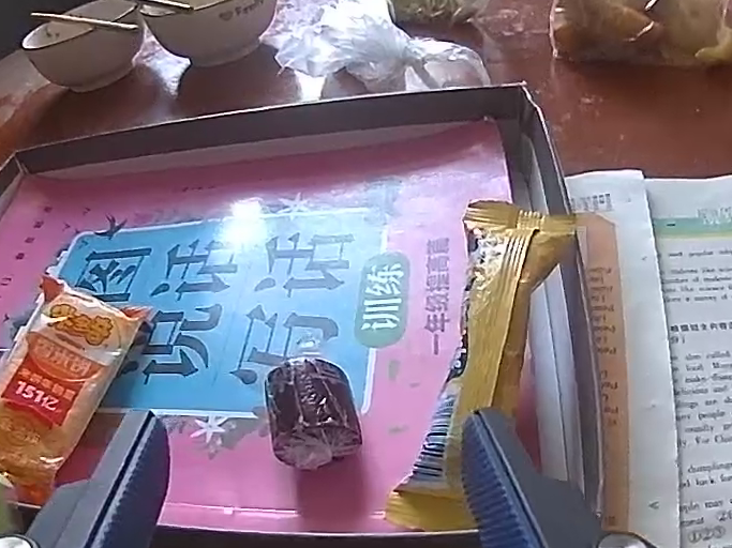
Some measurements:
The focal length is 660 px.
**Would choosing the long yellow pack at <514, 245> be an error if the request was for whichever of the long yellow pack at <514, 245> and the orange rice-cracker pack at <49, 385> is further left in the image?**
yes

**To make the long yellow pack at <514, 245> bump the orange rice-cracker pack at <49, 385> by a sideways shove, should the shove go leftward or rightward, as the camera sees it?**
leftward

